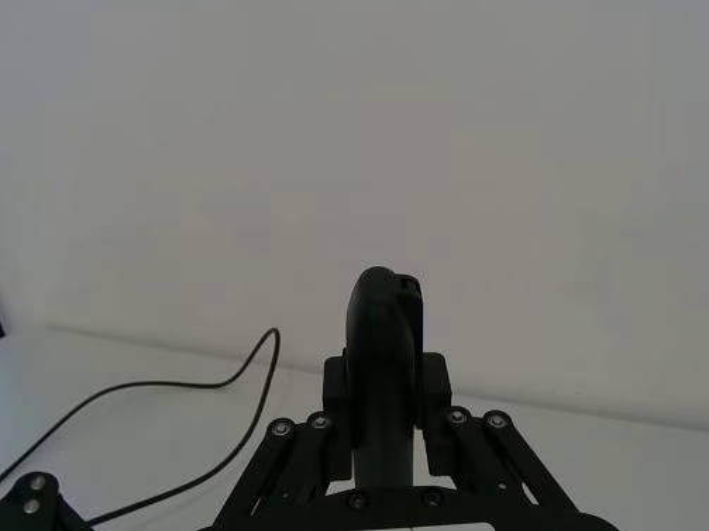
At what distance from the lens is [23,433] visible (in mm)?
541

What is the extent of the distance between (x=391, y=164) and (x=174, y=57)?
0.775 feet

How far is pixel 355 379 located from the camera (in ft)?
0.502

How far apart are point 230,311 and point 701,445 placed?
47.6 centimetres

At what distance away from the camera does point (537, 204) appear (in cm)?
45.0

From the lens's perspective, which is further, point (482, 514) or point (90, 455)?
point (90, 455)

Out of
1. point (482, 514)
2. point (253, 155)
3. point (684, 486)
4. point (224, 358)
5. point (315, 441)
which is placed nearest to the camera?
point (482, 514)

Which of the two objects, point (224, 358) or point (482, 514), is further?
point (224, 358)

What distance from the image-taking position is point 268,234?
570 mm

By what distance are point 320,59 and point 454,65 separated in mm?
117

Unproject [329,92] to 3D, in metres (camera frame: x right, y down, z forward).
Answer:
(-0.022, -0.151, 0.481)

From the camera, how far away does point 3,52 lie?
0.609 m

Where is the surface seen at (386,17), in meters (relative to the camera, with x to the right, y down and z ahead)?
(0.026, -0.198, 0.437)

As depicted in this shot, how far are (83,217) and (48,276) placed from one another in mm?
137

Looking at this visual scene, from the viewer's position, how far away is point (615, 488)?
41.3 cm

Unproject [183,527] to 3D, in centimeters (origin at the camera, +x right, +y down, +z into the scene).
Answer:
(-12.5, 19.2, 40.6)

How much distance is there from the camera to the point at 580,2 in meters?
0.383

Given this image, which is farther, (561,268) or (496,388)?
(496,388)

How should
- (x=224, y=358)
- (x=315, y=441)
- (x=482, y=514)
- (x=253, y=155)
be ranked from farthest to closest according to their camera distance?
(x=224, y=358), (x=253, y=155), (x=315, y=441), (x=482, y=514)

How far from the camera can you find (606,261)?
44.7cm

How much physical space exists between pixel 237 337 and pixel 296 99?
0.291 metres

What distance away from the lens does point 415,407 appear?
0.157m

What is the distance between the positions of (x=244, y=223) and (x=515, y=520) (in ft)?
1.637
